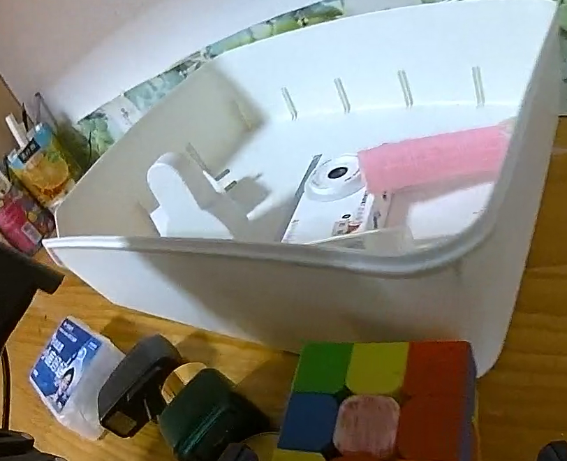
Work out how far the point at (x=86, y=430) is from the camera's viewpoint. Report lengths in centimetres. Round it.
23 cm
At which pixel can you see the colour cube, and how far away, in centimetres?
(x=387, y=441), 10 cm
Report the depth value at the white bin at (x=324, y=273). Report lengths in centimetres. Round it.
12 cm
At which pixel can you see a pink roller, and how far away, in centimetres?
(x=436, y=154), 22 cm
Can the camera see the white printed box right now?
Yes
